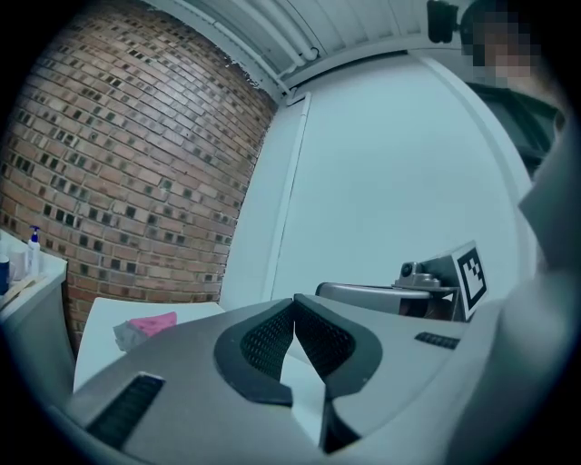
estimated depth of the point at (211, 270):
721 millimeters
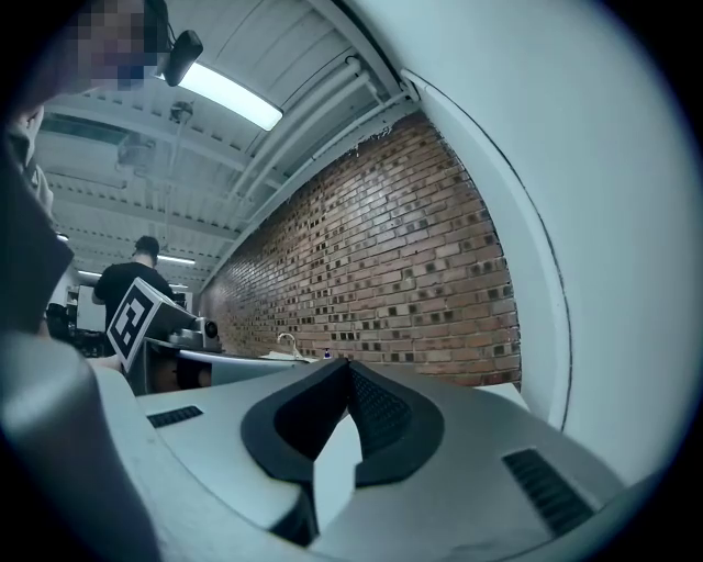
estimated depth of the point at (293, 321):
1313 millimeters
